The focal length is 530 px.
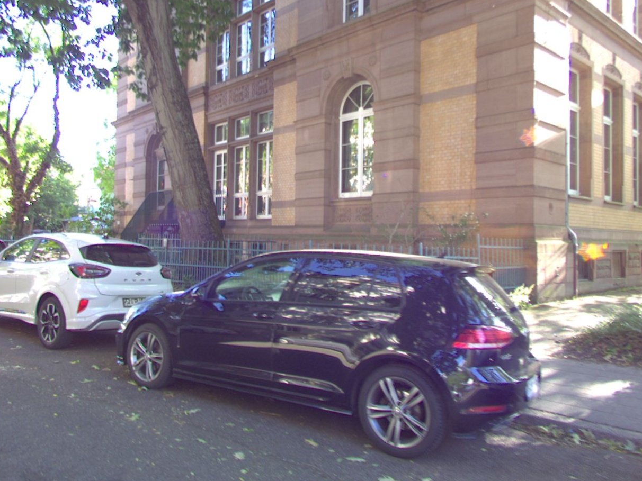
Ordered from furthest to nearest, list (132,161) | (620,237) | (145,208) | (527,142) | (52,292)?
1. (132,161)
2. (145,208)
3. (620,237)
4. (527,142)
5. (52,292)

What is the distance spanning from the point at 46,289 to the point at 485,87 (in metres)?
9.25

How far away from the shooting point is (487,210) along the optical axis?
417 inches

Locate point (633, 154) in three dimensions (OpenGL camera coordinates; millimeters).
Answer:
(8373, 2295, -15125)

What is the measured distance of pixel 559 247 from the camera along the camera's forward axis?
437 inches

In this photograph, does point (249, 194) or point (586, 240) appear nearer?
point (586, 240)

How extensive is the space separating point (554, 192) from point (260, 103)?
9.40m

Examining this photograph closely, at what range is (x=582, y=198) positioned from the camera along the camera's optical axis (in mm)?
12617

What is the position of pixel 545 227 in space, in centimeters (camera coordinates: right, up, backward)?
(433, 25, -1081)

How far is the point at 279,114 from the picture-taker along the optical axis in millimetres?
16020

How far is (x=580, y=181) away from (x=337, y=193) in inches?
230

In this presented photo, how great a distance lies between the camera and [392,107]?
12.7 m

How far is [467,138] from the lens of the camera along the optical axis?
38.4 feet

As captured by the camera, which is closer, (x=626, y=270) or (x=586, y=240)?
(x=586, y=240)

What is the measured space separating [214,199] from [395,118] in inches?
185

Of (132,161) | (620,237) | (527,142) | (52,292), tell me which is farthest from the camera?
(132,161)

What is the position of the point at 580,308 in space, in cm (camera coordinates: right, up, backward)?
(457, -116, -998)

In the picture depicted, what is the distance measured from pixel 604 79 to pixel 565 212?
4429 millimetres

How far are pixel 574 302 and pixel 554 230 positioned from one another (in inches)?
57.3

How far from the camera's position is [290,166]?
51.3 ft

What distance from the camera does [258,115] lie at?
1732 centimetres

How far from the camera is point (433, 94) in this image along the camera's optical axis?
12.3 m
